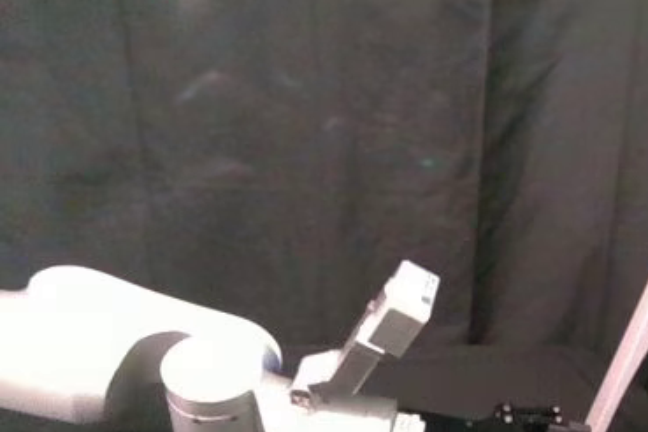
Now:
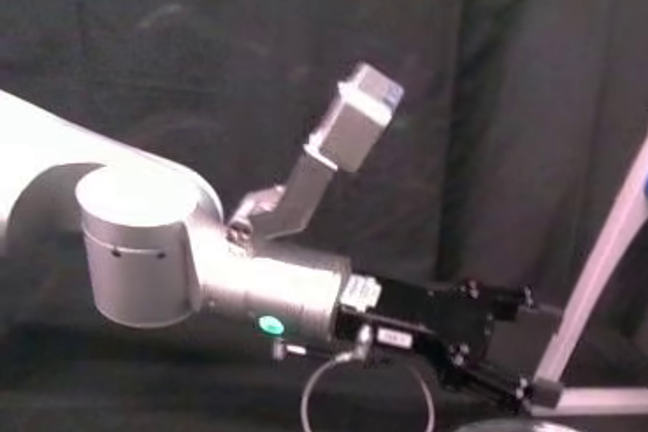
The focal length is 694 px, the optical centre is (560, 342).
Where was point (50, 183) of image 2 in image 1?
[138, 351]
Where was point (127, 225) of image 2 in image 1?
[205, 402]
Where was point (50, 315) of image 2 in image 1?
[128, 423]
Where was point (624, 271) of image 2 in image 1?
out of view
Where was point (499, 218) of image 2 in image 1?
[528, 281]
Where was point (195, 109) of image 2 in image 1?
[242, 205]
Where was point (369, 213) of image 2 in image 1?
hidden
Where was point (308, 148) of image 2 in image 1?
[360, 340]
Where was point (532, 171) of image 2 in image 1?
[558, 236]
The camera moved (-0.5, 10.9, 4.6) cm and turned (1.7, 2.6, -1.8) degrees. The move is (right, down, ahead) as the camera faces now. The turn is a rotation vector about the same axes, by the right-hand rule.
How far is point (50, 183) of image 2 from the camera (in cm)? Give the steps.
Match in image 1: (138, 351)
Lens distortion: too large to triangulate
Estimated depth ≈ 40.8 cm
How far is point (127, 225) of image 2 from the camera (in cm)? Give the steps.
Match in image 1: (205, 402)
Lens distortion: small
With the camera's turn undone = (205, 402) rotated by (-1.7, -2.6, 1.8) degrees = (161, 413)
Parallax in y = 413 - 225 = 188 px
Pixels from centre = 413 - 342 = 71 px
Depth = (focal length × move down - pixels from centre × move ahead) / parallax = (694 × 10.9 - 71 × 4.6) / 188 = (7564.6 - 326.6) / 188 = 7238 / 188 = 38.5 cm
